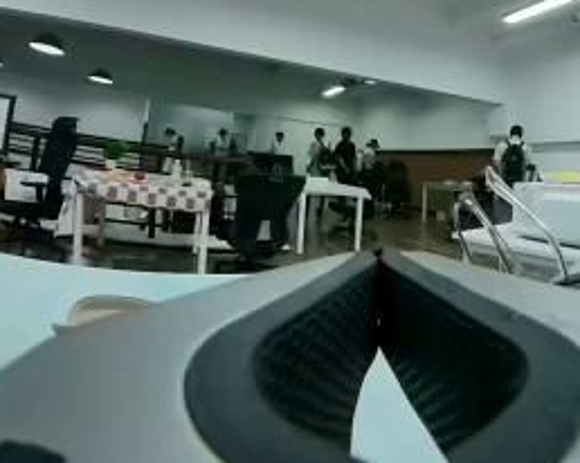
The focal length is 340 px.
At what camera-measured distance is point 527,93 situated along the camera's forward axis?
396.9 centimetres

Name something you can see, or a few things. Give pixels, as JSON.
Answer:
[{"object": "case", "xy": [106, 309]}]

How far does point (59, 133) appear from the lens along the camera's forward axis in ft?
8.766

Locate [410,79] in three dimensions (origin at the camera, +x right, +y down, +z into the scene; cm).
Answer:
(152.9, -188.8, 386.2)

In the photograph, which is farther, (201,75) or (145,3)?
(201,75)

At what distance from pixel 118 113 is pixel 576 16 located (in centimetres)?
684.9

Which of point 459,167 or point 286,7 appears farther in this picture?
point 459,167

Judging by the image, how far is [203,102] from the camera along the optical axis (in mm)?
5151

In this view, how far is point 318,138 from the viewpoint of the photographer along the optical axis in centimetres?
495.7

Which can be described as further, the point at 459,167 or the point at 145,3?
the point at 459,167

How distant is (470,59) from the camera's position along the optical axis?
13.228 ft

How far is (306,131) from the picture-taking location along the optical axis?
5.119 m

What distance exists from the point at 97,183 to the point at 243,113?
10.581 feet

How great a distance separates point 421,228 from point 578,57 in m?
3.432

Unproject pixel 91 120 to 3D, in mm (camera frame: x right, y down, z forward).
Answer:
(-3347, -1564, 5265)

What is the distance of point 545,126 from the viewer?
3852 mm

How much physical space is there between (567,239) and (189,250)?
10.496ft

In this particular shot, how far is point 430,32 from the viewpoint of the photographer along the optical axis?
3.769m
